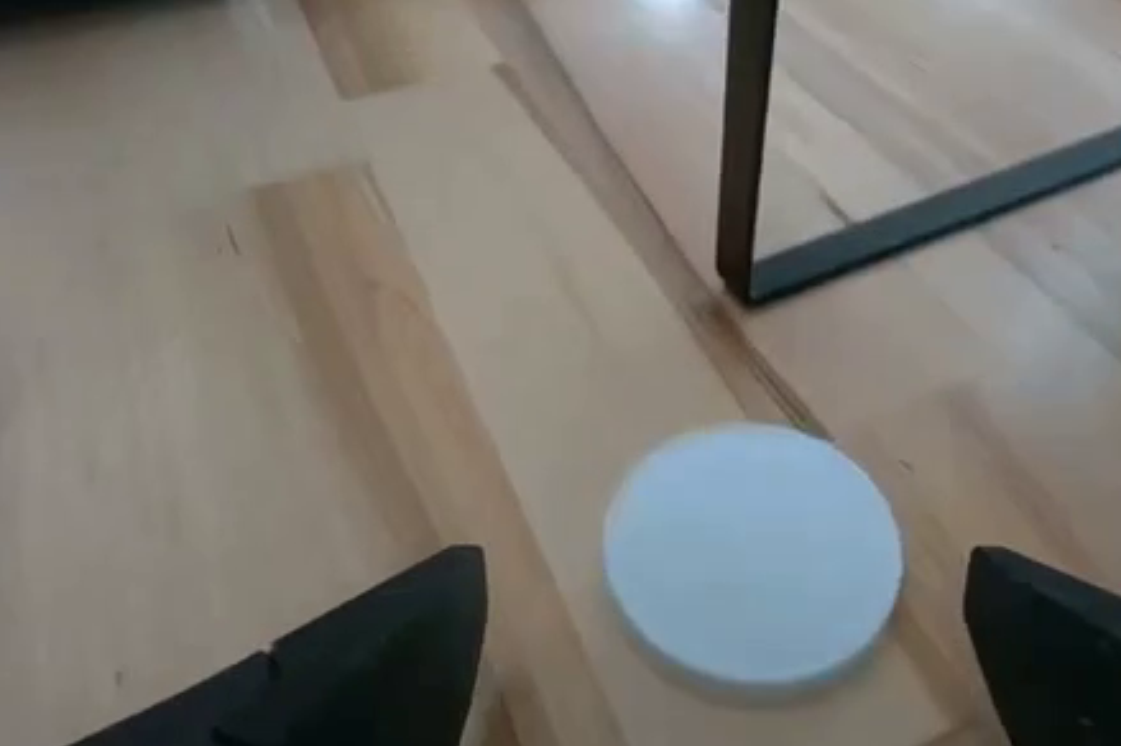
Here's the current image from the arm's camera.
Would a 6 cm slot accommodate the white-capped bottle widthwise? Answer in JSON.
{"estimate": true}

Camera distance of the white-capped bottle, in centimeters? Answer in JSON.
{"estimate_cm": 12.7}

